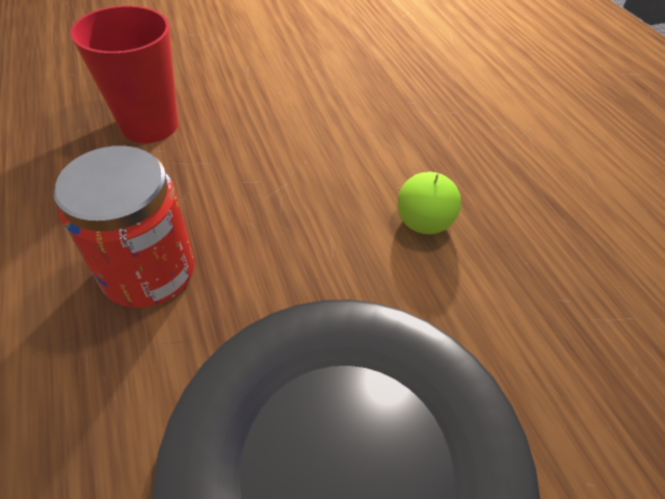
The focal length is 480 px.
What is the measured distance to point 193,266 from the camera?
16.66 inches

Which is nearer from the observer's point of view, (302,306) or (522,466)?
(522,466)

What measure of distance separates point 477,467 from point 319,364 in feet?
0.439

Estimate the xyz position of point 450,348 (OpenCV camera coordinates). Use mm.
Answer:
(94, 79, 381)

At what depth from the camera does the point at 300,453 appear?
0.336 m

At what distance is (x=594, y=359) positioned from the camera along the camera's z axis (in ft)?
1.307

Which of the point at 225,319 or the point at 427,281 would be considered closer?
the point at 225,319

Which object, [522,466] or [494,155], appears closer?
[522,466]

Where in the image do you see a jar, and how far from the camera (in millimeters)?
[126,225], 326 millimeters

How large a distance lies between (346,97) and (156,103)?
0.232 m

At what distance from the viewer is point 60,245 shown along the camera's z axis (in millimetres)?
439

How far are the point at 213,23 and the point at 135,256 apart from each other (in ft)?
1.593

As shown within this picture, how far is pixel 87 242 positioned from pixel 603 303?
430mm

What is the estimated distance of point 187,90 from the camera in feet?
1.950

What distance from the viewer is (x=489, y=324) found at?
0.413 metres

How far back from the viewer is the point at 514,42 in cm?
71.4

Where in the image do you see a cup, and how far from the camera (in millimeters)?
[133,72], 454 millimeters

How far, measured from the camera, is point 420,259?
45.2 cm

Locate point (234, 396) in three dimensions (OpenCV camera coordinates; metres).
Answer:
(-0.072, 0.108, 0.352)
